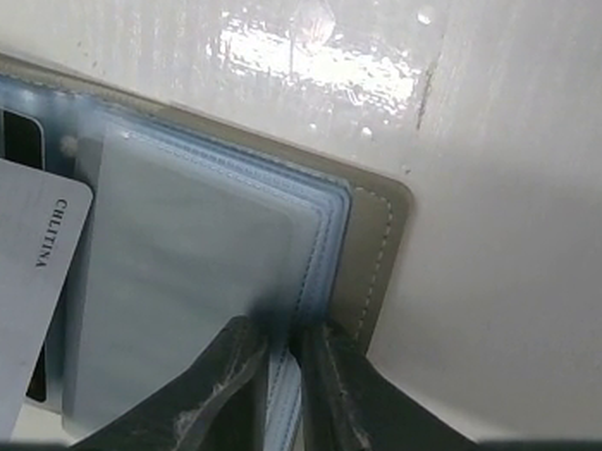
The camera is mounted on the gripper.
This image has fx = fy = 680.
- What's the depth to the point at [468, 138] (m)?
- 0.12 m
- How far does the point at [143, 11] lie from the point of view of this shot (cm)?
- 14 cm
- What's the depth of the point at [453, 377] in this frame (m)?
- 0.14 m
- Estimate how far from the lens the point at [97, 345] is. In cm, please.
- 16 cm
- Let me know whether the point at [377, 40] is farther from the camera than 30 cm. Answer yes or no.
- no
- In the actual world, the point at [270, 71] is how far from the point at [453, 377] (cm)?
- 8 cm
